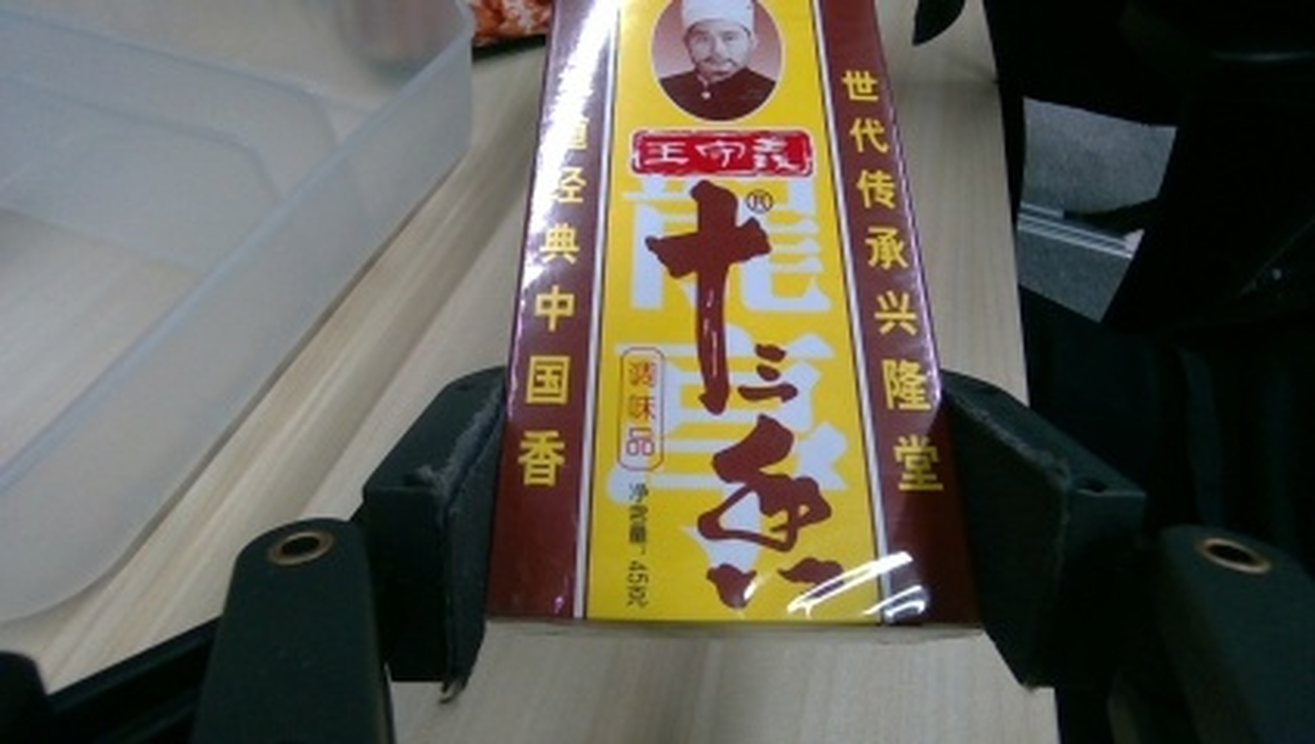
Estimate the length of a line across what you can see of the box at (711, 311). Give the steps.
Real size ≈ 5.7 cm
Edges: (519, 311), (925, 311)
Apparent size = 925 − 519 = 406 px
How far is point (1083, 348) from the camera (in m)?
0.340
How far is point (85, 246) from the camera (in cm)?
21.8
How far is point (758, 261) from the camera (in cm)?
9.8
